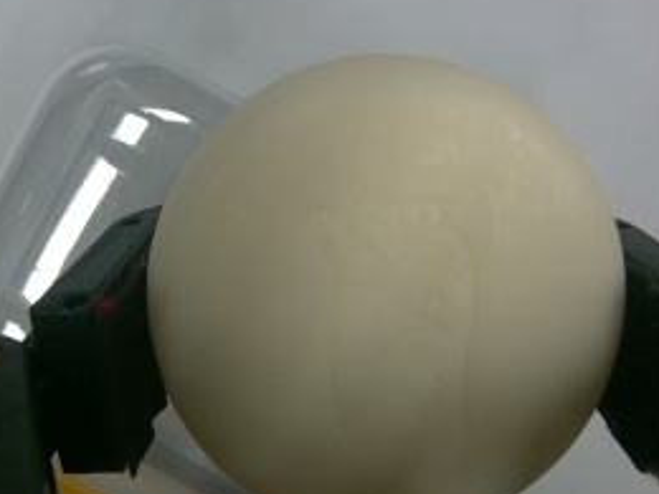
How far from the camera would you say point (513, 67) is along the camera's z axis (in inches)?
6.01

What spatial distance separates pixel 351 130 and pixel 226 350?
33 millimetres

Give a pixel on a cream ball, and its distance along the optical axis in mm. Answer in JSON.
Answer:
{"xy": [386, 290], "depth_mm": 70}

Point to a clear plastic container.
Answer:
[77, 188]

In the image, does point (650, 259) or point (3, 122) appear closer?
point (650, 259)

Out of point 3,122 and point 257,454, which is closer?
point 257,454

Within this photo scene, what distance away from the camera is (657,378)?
0.074 meters

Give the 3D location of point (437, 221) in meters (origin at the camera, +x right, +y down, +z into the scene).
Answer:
(0.013, -0.003, 0.069)

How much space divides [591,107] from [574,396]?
10.5cm

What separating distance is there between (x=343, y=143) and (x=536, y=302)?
0.032 metres

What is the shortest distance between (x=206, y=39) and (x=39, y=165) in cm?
6.0

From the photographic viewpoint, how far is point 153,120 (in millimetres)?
153

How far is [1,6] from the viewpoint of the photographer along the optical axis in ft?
0.496

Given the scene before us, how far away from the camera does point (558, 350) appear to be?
0.242 ft

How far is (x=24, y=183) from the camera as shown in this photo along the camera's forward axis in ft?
0.506

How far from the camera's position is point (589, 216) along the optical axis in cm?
7.4

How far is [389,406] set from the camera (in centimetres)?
7.3

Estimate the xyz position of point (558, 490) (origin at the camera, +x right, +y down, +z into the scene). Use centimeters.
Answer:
(6.6, 7.0, 16.2)
